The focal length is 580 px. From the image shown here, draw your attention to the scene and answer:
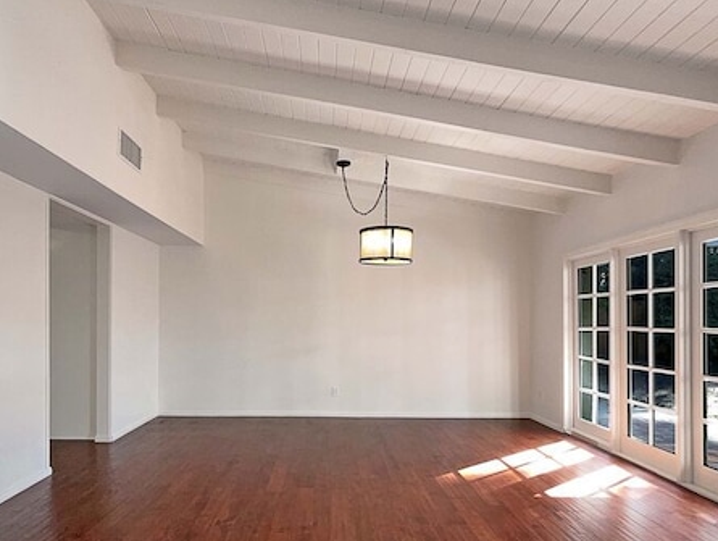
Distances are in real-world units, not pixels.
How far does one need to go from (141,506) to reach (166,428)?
2.80 metres

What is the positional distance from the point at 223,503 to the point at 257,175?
457cm

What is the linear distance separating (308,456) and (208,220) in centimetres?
352

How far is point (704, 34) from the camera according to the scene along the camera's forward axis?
3188mm

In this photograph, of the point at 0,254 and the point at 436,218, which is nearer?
the point at 0,254

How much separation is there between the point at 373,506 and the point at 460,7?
10.2 ft

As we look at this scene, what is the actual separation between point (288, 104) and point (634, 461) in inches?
172

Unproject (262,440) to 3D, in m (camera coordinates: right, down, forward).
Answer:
(-1.02, 1.78, 5.97)

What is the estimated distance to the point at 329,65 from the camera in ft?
13.6

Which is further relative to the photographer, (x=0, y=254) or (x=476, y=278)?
(x=476, y=278)

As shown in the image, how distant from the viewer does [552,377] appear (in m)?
7.01

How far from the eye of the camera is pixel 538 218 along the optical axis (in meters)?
7.54

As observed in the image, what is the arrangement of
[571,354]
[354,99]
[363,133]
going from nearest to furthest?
[354,99] < [363,133] < [571,354]

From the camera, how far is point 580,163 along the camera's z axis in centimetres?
550

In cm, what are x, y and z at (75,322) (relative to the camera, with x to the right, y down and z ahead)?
(-300, 55, 594)

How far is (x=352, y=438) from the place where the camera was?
6148mm

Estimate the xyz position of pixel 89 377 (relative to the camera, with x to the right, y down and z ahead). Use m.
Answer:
(-2.83, 1.12, 5.88)

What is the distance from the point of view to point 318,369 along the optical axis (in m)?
7.46

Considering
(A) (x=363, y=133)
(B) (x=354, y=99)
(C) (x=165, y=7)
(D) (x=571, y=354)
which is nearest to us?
(C) (x=165, y=7)

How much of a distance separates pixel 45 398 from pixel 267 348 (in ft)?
10.6

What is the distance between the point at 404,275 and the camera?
25.0 ft

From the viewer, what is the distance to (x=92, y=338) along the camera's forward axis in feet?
19.4

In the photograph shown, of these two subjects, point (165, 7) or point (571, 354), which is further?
point (571, 354)
